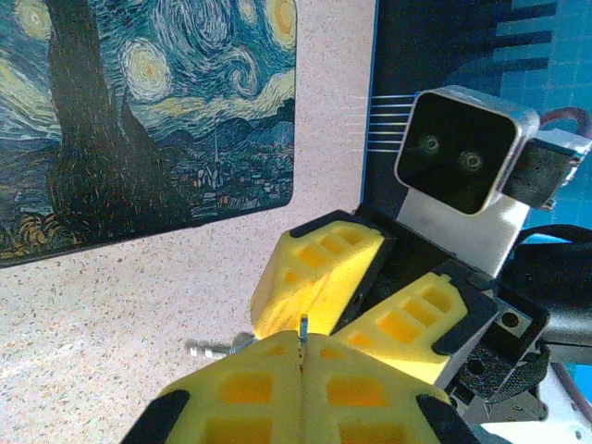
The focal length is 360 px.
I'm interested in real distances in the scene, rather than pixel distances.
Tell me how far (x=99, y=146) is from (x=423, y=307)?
0.525ft

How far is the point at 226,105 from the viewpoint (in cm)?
24.5

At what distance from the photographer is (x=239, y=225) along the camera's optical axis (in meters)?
0.41

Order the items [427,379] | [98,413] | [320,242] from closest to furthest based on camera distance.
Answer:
[427,379], [320,242], [98,413]

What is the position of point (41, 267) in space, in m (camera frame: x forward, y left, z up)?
(0.233, 0.167, -0.030)

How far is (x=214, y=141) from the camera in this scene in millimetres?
239

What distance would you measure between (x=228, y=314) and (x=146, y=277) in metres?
0.13

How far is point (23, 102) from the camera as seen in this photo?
143mm

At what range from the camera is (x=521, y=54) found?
2.048ft

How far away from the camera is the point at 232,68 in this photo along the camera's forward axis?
0.25 metres

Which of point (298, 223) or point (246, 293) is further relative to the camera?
point (298, 223)

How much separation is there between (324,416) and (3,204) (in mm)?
151

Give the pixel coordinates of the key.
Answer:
(218,350)

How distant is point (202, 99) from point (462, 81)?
61.4 centimetres

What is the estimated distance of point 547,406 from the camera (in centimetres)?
24.7

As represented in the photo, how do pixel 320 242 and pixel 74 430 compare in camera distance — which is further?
pixel 74 430

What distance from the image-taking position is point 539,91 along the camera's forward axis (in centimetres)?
61.6

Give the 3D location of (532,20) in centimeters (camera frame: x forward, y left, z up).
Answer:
(61.3, -40.7, 34.5)
